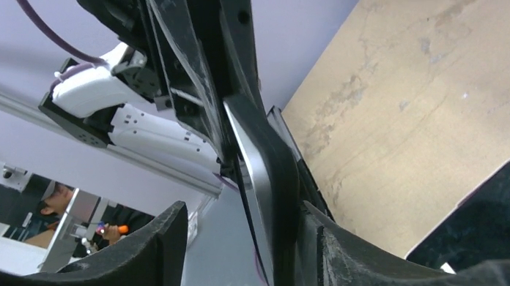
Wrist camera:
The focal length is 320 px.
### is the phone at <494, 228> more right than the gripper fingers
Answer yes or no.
yes

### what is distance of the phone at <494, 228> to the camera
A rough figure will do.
roughly 268 millimetres

